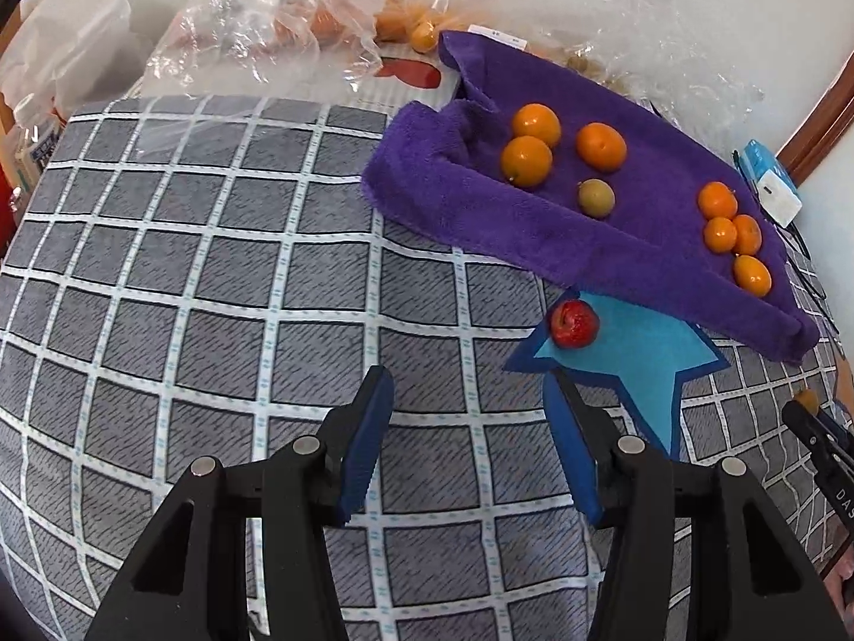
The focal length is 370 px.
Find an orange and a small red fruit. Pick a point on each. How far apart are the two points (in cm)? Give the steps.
Orange: pixel (525, 158), depth: about 19.9 cm
Small red fruit: pixel (574, 324), depth: about 16.1 cm
Offset in the image plane: about 9.2 cm
Depth offset = 19.9 - 16.1 = 3.8 cm
Total distance = sqrt(offset in the image plane^2 + depth offset^2) = sqrt(9.2^2 + 3.8^2) = 10.0 cm
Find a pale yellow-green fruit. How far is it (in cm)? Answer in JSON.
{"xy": [597, 200], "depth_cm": 21.2}
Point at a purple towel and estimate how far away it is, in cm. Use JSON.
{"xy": [432, 176], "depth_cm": 15.7}
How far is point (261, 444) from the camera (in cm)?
10.7
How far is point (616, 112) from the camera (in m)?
0.301
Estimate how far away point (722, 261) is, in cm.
26.1
